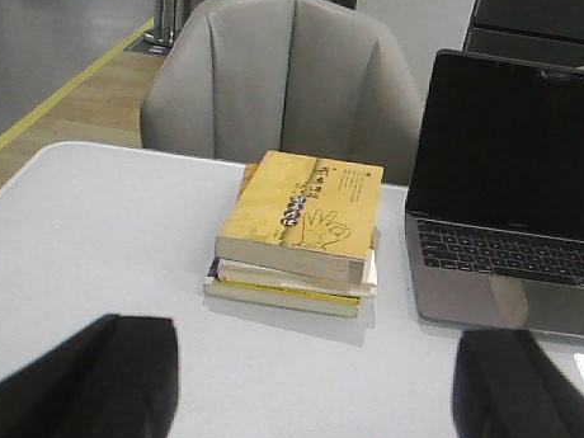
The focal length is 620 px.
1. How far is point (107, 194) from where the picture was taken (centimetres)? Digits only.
75.9
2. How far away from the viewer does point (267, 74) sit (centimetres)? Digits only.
110.9
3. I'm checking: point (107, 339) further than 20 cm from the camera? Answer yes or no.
No.
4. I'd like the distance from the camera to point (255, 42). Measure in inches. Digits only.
42.9
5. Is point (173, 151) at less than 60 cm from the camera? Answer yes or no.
No.
